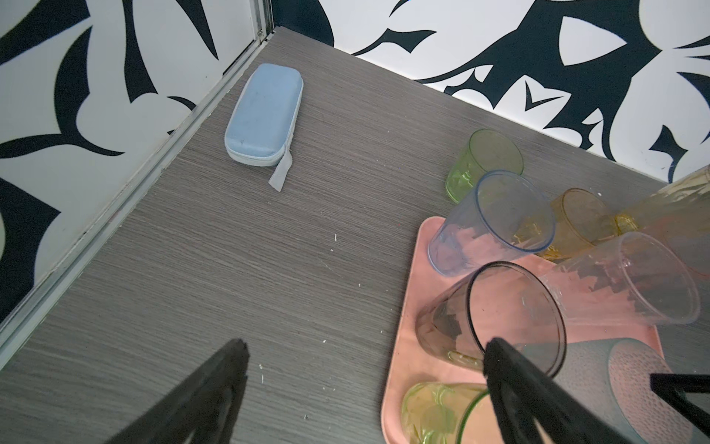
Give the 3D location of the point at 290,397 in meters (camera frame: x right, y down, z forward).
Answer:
(-0.077, 0.179, 0.257)

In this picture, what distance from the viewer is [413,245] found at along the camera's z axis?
1.182 feet

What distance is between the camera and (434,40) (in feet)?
1.62

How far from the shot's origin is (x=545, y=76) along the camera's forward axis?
0.49 m

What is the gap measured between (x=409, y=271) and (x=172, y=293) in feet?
0.93

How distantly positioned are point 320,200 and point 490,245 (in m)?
0.23

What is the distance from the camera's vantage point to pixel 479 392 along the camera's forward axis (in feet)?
0.56

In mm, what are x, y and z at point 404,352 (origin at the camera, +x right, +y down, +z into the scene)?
(48, 156, 295)

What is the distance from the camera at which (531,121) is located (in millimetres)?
568

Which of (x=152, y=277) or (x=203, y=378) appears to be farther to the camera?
(x=152, y=277)

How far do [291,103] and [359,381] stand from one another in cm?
36.5

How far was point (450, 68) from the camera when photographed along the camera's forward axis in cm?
52.6

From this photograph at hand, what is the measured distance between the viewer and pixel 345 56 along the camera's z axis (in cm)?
51.6

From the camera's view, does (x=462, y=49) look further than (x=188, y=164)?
Yes

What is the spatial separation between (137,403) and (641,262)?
0.53 meters

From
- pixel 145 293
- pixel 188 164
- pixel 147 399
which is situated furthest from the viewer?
pixel 188 164

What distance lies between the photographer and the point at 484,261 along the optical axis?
259mm

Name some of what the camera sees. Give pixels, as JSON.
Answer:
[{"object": "blue glass", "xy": [496, 223]}]
